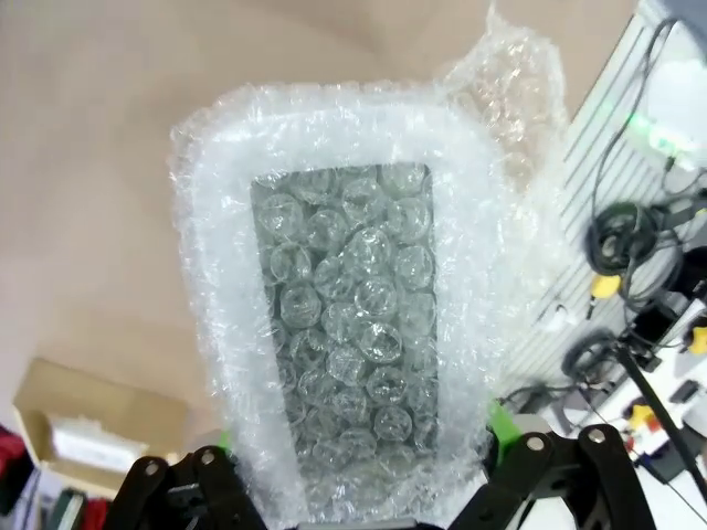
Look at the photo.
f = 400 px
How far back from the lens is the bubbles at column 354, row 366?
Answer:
Maybe 8.9cm.
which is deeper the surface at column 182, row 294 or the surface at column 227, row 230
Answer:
My answer is the surface at column 182, row 294.
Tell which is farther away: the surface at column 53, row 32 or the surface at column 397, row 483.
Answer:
The farther one is the surface at column 53, row 32.
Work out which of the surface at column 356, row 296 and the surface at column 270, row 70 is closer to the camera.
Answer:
That would be the surface at column 356, row 296.
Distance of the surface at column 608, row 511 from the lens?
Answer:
Estimated at 6.6cm.
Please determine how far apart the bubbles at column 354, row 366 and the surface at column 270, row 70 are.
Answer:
The distance is about 28.9cm.
